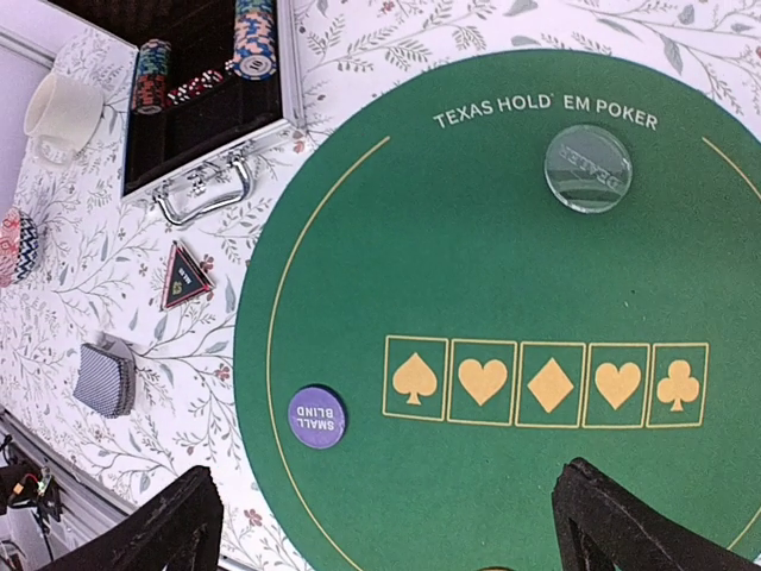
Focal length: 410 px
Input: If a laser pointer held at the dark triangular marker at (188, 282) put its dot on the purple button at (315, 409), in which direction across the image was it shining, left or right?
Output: Right.
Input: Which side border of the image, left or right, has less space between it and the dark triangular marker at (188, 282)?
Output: Left.
